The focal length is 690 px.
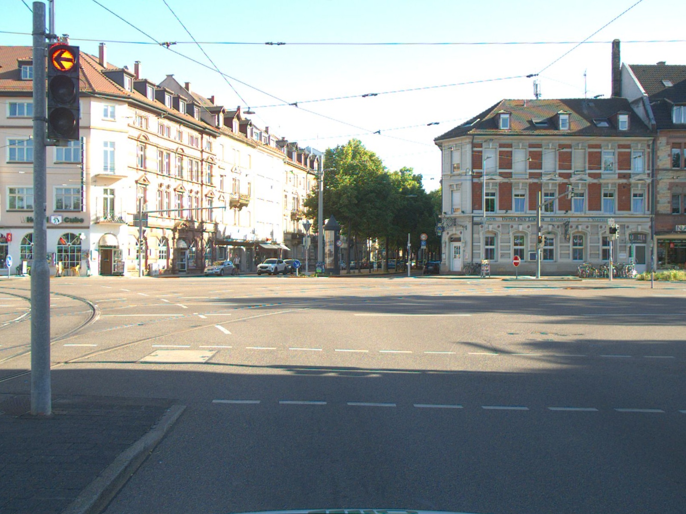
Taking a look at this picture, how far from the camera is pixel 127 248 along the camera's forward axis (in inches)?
2299

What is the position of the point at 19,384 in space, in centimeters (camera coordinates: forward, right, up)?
(747, -353, -133)

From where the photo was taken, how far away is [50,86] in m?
5.99

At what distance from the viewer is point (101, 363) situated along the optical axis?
29.2ft

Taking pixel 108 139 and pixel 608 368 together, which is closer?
pixel 608 368

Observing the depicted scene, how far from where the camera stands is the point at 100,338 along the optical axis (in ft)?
37.8

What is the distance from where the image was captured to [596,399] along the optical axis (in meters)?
7.56

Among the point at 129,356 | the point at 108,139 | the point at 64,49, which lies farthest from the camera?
the point at 108,139

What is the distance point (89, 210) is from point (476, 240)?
32.2 metres

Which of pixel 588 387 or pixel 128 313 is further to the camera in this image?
pixel 128 313

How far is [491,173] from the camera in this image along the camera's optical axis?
190 ft

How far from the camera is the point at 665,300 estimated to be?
22.4 m

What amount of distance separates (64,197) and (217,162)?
72.2 ft

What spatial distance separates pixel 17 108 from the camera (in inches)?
2225

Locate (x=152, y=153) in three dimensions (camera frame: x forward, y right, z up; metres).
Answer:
(62.81, -17.43, 9.02)

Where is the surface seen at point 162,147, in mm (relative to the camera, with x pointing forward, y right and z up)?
(64541, -16981, 9849)

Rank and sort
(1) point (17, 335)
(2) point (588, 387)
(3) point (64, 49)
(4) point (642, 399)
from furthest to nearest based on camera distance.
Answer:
(1) point (17, 335) > (2) point (588, 387) > (4) point (642, 399) > (3) point (64, 49)

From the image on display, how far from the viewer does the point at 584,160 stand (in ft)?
193

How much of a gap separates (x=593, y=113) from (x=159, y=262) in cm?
4142

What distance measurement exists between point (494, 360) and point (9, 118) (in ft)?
185

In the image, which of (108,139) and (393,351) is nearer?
(393,351)

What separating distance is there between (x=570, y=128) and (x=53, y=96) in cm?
5773

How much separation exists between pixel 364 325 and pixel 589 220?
48.7 meters
